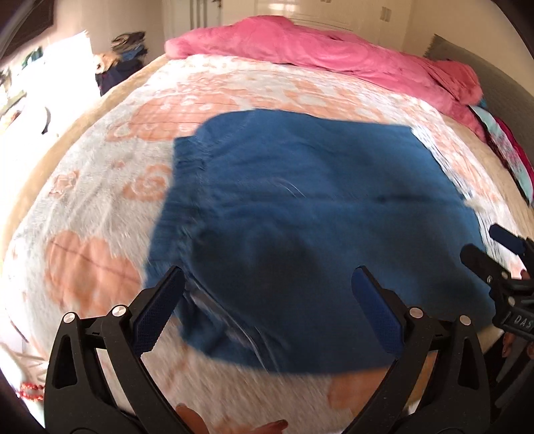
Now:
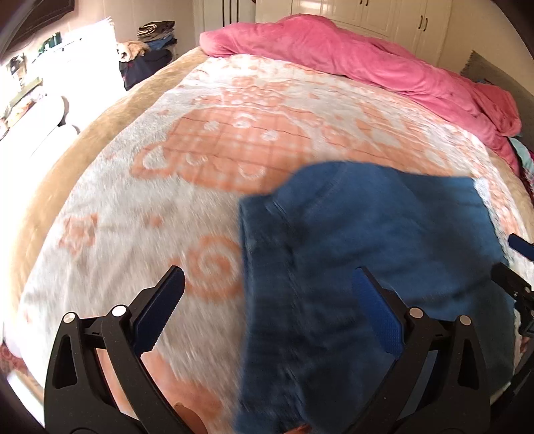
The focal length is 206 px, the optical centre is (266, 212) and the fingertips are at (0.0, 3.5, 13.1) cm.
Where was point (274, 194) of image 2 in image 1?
[196, 133]
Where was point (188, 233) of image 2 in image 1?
[139, 167]
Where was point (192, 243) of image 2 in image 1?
[141, 172]
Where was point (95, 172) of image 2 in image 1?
[78, 145]
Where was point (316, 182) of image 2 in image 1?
[227, 123]
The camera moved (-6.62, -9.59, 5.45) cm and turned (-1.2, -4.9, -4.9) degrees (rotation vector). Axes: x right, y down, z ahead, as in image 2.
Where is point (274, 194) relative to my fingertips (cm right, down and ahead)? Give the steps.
In image 1: (196, 133)
Lens distortion: too large to triangulate
Depth ≈ 19.2 cm
Right of the camera = (x - centre x) × depth / focal length = (274 - 266) × 19.2 / 206 = 0.7 cm
Down from the camera = (y - centre y) × depth / focal length = (194 - 212) × 19.2 / 206 = -1.7 cm
Offset = (right, down, depth) - fingertips = (0.7, -1.7, 19.2) - (0.0, 3.5, 13.1) = (0.7, -5.2, 6.1) cm
If I closed now, would that point be between the fingertips? no
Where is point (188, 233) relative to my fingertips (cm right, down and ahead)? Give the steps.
In image 1: (139, 167)
Lens distortion: too large to triangulate
Depth ≈ 18.0 cm
Right of the camera ≈ -7.2 cm
Down from the camera ≈ 2.0 cm
Offset = (right, down, depth) - fingertips = (-7.2, 2.0, 18.0) - (0.0, 3.5, 13.1) = (-7.2, -1.5, 4.9) cm
If I closed now, would that point be between the fingertips? no
